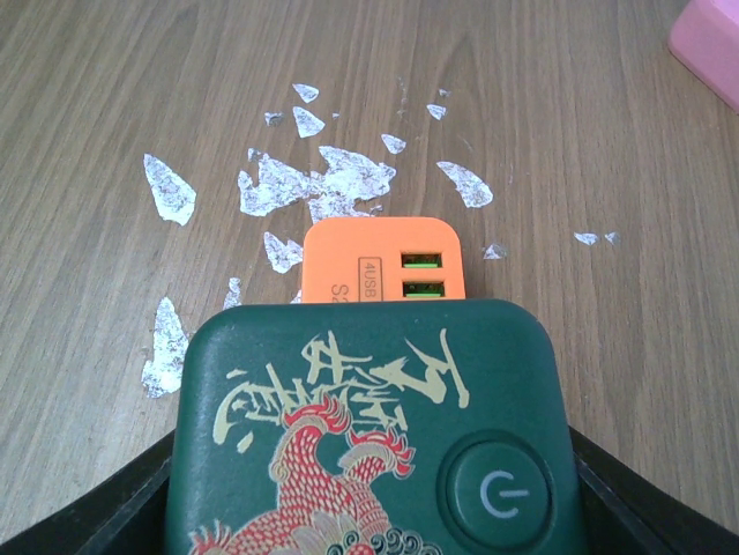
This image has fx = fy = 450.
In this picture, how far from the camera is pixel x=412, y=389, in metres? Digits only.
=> 0.063
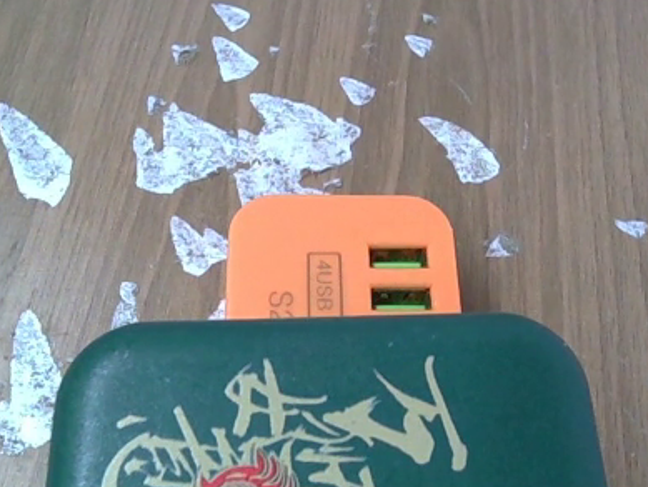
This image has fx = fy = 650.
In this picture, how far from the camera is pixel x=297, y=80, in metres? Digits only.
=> 0.196
